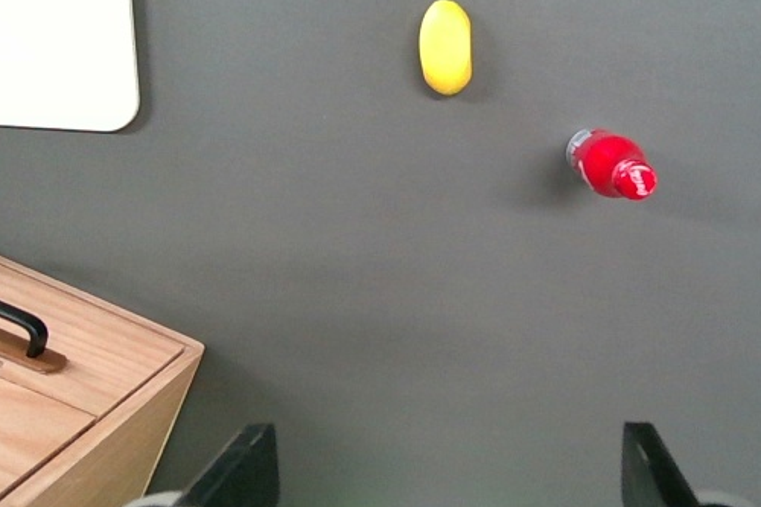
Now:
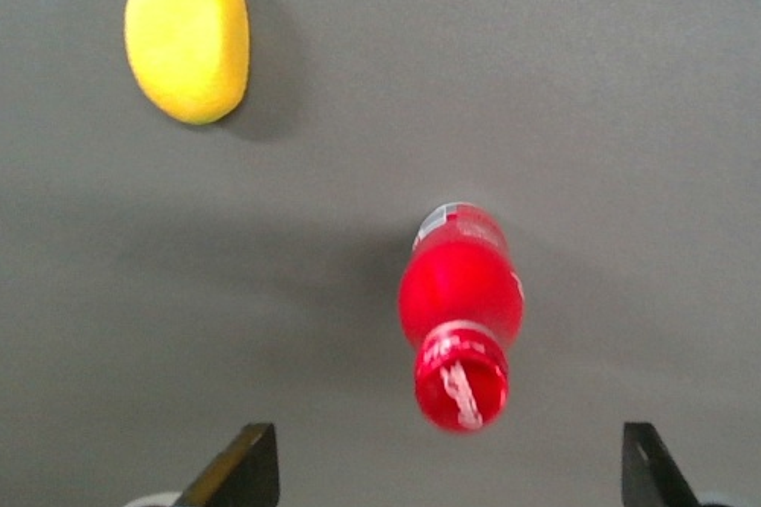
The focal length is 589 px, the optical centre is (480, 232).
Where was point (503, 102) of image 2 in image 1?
[611, 67]
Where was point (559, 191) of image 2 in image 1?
[647, 115]
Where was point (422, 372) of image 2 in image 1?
[615, 178]
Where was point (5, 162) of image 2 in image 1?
[338, 127]
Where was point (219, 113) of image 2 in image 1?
[460, 88]
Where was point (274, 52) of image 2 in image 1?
[482, 51]
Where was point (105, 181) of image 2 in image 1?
[392, 133]
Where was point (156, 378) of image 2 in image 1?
[421, 245]
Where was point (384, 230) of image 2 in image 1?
[547, 147]
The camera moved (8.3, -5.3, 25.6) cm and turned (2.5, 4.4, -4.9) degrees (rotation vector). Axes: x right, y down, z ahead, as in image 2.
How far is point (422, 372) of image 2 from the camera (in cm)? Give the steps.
Match in image 1: (615, 178)
Lens distortion: small
With the camera's turn undone = (615, 178) rotated by (-2.5, -4.4, 4.9) degrees = (571, 214)
Disparity in y = 214 - 372 = -158 px
Pixels from centre = 214 - 232 = -18 px
Depth = (focal length * move down - pixels from centre * move ahead) / disparity = (589 * (-5.3) - (-18) * 25.6) / (-158) = (-3121.7 - (-460.8)) / (-158) = -2660.9 / (-158) = 16.8 cm
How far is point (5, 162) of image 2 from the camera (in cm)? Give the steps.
Match in image 1: (338, 127)
Lens distortion: small
With the camera's turn undone = (338, 127) rotated by (-2.5, -4.4, 4.9) degrees = (299, 138)
Disparity in x = 299 - 5 = 294 px
Pixels from centre = 299 - 480 = -181 px
Depth = (focal length * move right - pixels from centre * move ahead) / disparity = (589 * 8.3 - (-181) * 25.6) / 294 = (4888.7 - (-4633.6)) / 294 = 9522.3 / 294 = 32.4 cm
